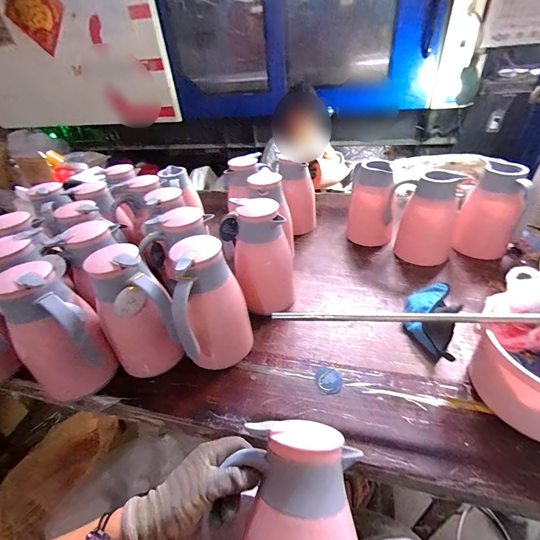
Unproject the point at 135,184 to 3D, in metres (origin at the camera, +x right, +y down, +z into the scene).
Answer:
(-0.374, -0.238, 0.831)

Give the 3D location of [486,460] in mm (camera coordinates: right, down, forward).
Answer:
(318, 279, 441)

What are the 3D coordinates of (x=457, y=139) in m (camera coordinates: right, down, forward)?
(1.295, -0.904, 2.070)

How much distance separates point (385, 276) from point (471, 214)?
11.12 inches

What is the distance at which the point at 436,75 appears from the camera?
1672 mm

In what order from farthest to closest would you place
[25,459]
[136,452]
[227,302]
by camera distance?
[25,459]
[136,452]
[227,302]

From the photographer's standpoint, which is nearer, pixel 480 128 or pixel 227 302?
pixel 227 302

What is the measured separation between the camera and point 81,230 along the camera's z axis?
651 mm

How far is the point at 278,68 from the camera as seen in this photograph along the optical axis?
194.5 centimetres

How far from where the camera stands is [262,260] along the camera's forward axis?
2.160ft

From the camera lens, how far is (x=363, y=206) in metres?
0.88

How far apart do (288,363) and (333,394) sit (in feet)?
0.35

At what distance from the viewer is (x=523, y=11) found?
1469mm

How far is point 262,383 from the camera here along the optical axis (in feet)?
1.87

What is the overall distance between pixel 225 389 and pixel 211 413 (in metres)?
0.05

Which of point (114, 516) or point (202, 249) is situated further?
point (202, 249)

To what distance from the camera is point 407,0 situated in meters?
1.51

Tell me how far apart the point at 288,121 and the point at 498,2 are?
1130 millimetres

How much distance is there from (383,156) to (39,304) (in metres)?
2.74

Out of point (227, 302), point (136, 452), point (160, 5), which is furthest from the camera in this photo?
point (160, 5)

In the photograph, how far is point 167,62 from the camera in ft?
6.57

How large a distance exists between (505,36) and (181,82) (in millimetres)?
1983

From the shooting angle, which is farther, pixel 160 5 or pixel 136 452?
pixel 160 5
